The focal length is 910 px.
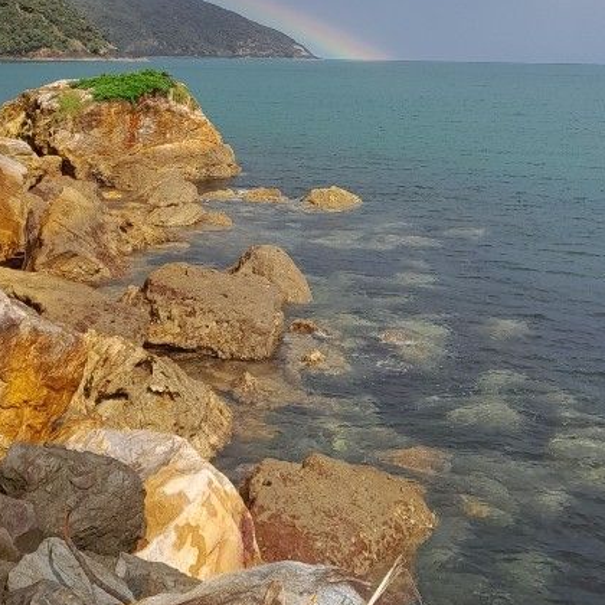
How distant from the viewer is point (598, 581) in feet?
38.5

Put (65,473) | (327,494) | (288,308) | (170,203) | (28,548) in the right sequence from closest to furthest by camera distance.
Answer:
(28,548), (65,473), (327,494), (288,308), (170,203)

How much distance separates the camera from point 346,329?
20.6 metres

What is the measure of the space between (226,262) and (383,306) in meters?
5.49

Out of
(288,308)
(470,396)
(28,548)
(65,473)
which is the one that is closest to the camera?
(28,548)

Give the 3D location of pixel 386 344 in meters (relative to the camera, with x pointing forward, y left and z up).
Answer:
(19.74, -1.81, -0.92)

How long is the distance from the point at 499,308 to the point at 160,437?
14.1m

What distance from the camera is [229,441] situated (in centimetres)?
1451

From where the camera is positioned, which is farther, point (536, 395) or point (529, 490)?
point (536, 395)

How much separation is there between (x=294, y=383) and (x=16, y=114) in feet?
100

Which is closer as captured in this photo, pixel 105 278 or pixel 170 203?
pixel 105 278

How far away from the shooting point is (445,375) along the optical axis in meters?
18.2

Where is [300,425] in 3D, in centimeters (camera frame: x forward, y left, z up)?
(1530, 4, -207)

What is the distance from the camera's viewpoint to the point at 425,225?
3396 cm

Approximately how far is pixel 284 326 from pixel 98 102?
81.5ft

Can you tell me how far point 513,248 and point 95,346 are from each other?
1941 cm

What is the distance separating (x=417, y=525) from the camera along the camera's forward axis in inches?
479

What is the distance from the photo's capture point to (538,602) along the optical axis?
11170mm

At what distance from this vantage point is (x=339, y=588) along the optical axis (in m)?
4.61

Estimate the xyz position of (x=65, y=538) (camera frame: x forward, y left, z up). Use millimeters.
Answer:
(8587, 2258, -2245)

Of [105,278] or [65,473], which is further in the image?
[105,278]

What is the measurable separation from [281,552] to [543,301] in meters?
15.1

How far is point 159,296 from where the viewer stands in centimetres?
1852
